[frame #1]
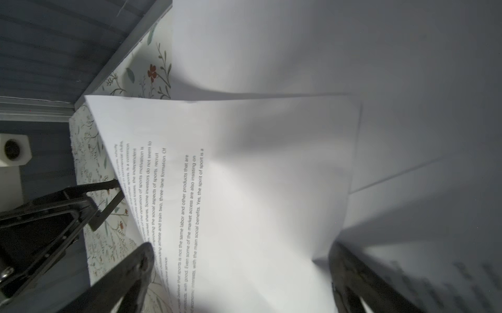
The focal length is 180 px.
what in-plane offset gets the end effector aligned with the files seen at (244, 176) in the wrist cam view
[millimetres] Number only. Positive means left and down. -3, -19
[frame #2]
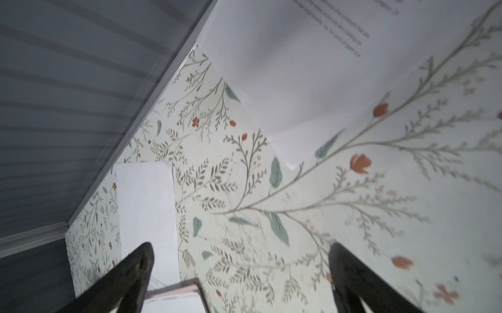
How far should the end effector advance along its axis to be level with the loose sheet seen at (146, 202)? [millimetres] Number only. 198
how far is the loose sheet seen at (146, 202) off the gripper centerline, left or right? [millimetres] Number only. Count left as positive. 177
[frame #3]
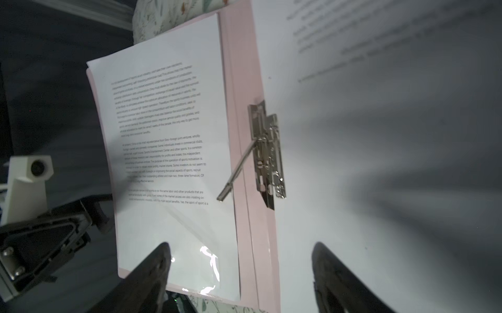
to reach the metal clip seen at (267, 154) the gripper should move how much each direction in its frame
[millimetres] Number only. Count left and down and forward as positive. -26, -11, 85
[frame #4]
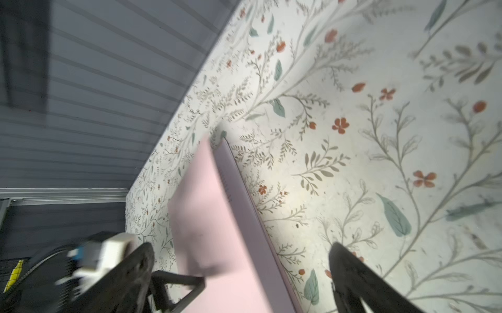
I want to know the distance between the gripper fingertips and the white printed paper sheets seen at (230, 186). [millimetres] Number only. 214
